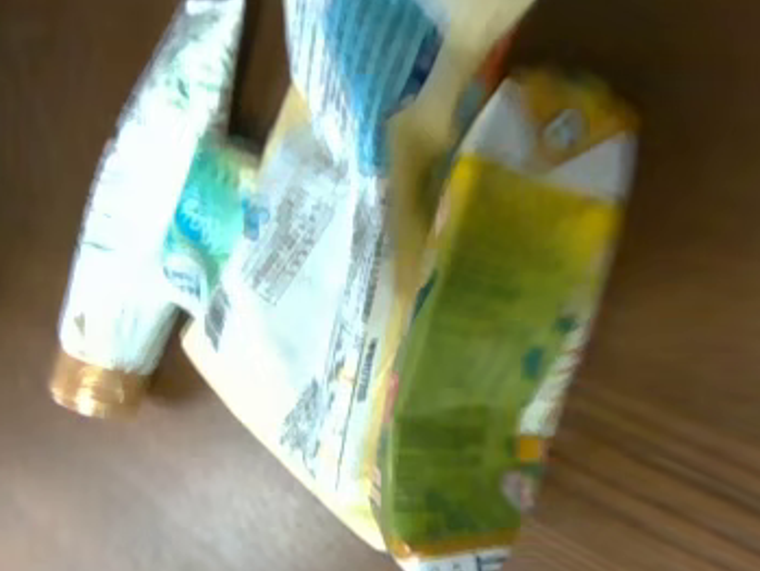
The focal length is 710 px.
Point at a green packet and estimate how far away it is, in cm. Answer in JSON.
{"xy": [210, 227], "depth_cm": 31.9}
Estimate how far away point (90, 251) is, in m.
0.348
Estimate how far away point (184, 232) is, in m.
0.328
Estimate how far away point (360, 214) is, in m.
0.212
